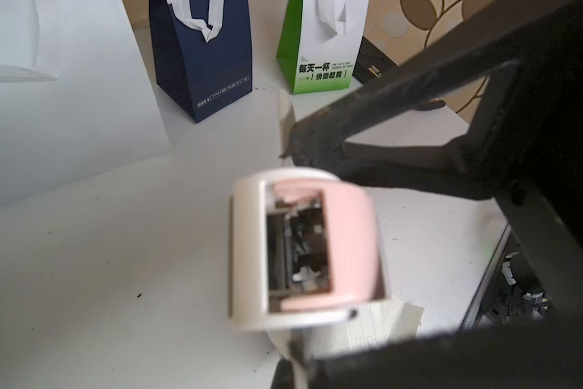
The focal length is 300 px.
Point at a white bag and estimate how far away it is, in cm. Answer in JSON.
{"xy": [15, 103], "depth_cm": 30.7}
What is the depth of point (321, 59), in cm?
51.1
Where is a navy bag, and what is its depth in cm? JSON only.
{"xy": [203, 71], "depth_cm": 41.9}
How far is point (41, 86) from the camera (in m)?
0.31
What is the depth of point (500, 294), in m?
0.46
